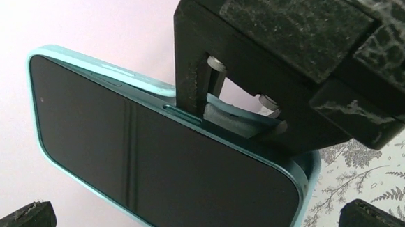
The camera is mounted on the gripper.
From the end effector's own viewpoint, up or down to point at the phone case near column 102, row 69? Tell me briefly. Move up in the image.
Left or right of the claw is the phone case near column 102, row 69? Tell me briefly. It's left for the phone case near column 102, row 69.
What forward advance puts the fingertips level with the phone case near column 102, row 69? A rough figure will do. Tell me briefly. Approx. 6 cm.
